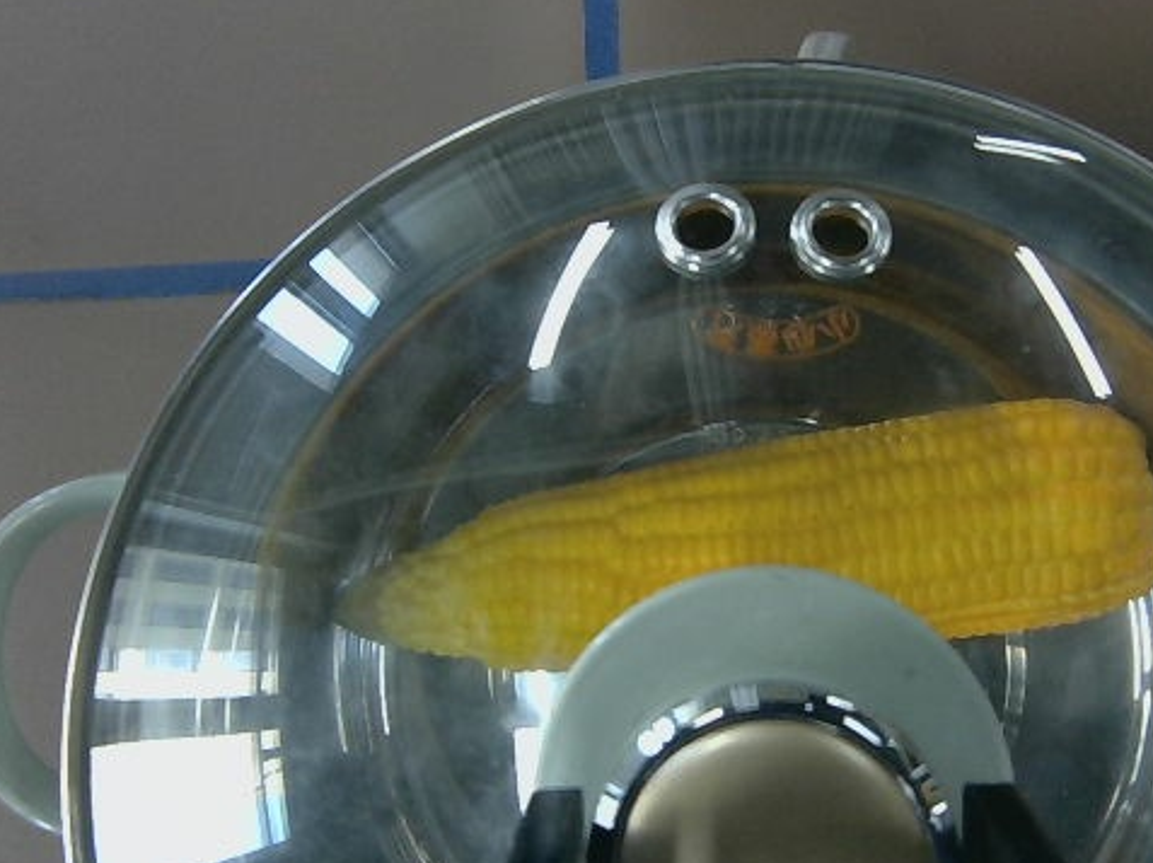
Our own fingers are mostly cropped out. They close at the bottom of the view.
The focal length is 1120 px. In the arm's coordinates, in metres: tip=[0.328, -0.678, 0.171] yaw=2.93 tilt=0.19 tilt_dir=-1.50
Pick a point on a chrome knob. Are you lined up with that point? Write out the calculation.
Chrome knob: pixel (774, 856)
Going straight down, the gripper lands at: (772, 845)
Offset right in the image: about 0.000 m
Offset up in the image: about 0.005 m
Image right, in the arm's axes = (cos(yaw), sin(yaw)) = (cos(2.93), sin(2.93)) = (-0.978, 0.210)
Image up, in the arm's axes = (-sin(yaw), cos(yaw)) = (-0.210, -0.978)
Move = offset right * image right + offset up * image up = 0.000 * (-0.978, 0.210) + 0.005 * (-0.210, -0.978) = (-0.001, -0.005) m
Goal = tip + move = (0.328, -0.678) + (-0.001, -0.005) = (0.327, -0.683) m
Distance to move = sqrt((-0.001)^2 + (-0.005)^2) = 0.005 m
Lined up (within 0.02 m)? 0.005 < 0.02, so yes
